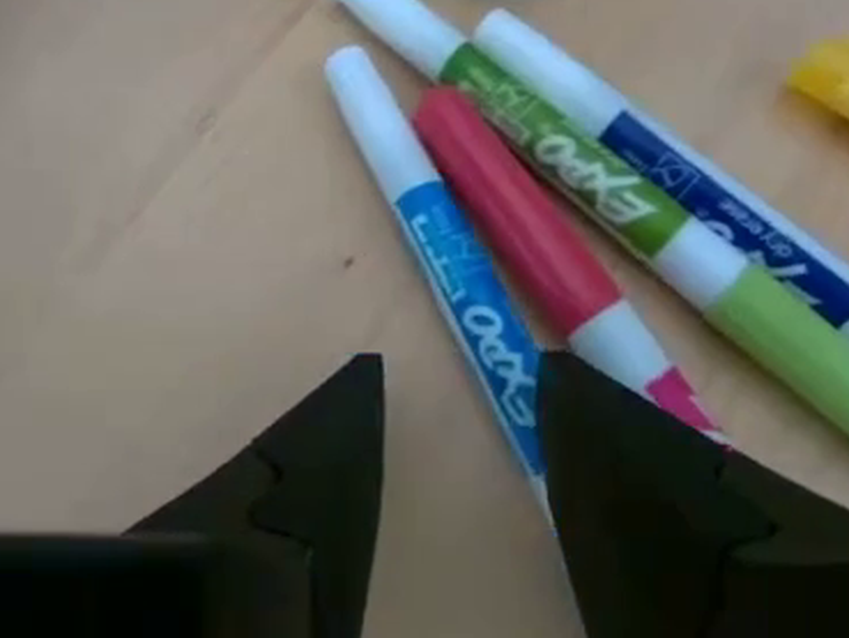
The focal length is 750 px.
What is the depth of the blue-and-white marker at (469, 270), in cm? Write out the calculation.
Actual size ≈ 1.0 cm
Edges: (434, 289), (489, 261)
Apparent size = √((489 − 434)² + (289 − 261)²) = 62 px
Distance from the camera = focal length × actual size / apparent size = 750 × 1.0 / 62 = 12.1 cm
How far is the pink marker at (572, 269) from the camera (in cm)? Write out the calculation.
Actual size ≈ 1.2 cm
Edges: (534, 299), (593, 254)
Apparent size = √((593 − 534)² + (299 − 254)²) = 74 px
Distance from the camera = focal length × actual size / apparent size = 750 × 1.2 / 74 = 12.2 cm
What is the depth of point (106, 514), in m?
0.12
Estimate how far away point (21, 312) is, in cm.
12.6
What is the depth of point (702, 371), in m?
0.12
